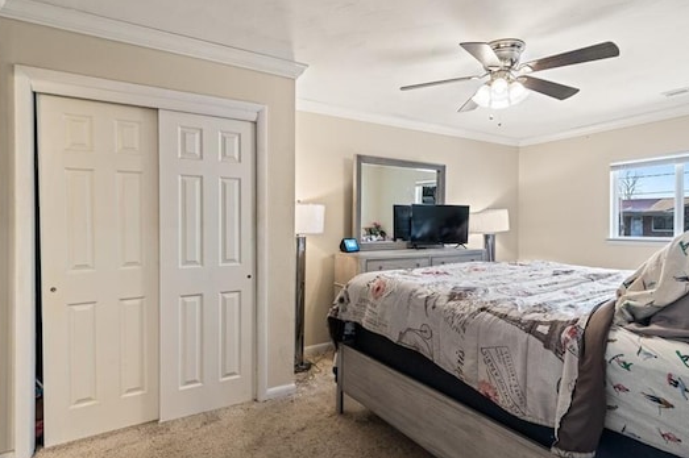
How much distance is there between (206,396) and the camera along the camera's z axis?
2.74 metres

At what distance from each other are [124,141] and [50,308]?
106cm

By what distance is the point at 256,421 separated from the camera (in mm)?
2601

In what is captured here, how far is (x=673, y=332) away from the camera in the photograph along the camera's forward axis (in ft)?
4.06

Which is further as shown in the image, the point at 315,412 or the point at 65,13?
the point at 315,412

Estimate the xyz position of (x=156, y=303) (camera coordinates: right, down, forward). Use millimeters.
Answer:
(-1204, 477, 2620)

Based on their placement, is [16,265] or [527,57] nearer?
[16,265]

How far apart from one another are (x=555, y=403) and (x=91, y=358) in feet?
8.20

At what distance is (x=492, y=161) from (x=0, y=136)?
15.9ft

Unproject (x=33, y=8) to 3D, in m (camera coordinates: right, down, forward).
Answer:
(-1.65, -1.17, 2.18)

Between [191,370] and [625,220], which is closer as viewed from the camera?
[191,370]

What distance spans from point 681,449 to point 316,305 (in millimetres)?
3120

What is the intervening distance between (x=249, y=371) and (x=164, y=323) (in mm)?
695

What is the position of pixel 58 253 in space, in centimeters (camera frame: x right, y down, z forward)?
(-164, 14, 236)

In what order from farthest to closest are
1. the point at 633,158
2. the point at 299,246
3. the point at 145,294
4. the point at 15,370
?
the point at 633,158 → the point at 299,246 → the point at 145,294 → the point at 15,370

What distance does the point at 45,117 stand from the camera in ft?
7.59

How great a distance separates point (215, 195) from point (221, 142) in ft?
1.20

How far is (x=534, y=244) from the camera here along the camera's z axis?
17.3 feet

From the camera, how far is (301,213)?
135 inches

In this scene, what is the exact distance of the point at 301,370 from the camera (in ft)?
11.4

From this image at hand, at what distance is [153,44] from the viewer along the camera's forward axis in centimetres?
251

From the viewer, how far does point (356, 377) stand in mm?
2545

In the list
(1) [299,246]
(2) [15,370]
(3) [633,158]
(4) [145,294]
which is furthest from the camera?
(3) [633,158]
